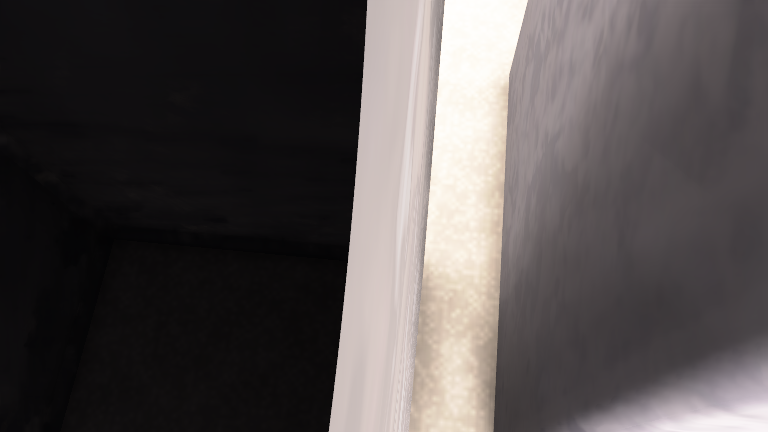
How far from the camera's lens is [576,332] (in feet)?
1.21

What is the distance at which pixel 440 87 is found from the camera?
2.904ft

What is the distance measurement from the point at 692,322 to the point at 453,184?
2.039 ft

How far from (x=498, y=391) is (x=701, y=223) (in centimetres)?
51.1

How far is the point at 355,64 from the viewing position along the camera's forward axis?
44.2 centimetres

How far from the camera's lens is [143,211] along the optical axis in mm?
755

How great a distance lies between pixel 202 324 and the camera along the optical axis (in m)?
0.77

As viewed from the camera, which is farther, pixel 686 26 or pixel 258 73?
pixel 258 73

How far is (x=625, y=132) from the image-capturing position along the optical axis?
0.31m

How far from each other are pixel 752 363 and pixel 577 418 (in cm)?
19.1

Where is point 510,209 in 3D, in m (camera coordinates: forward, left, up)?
(0.727, -0.140, 0.007)

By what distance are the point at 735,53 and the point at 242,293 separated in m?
0.66

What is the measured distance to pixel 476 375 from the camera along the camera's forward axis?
0.74m

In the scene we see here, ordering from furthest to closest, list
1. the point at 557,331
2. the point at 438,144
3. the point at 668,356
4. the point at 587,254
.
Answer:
the point at 438,144 → the point at 557,331 → the point at 587,254 → the point at 668,356

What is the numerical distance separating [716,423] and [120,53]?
422 mm

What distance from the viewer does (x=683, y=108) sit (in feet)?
0.78

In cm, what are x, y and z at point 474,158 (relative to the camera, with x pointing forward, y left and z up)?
(84.3, -11.6, 7.4)

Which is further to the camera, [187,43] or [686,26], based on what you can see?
[187,43]

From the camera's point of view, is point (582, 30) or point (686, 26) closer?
point (686, 26)

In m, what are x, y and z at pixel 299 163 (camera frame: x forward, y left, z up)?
(0.593, 0.076, 0.047)

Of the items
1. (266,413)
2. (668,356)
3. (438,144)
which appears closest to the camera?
(668,356)

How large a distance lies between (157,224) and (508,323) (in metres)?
0.43

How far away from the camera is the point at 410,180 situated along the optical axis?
68 mm
